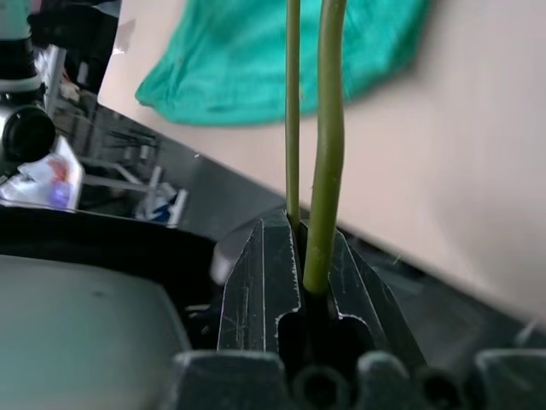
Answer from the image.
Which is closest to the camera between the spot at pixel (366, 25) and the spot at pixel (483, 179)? the spot at pixel (483, 179)
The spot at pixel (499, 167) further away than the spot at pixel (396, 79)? no
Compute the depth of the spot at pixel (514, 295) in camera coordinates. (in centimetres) about 13.4 cm
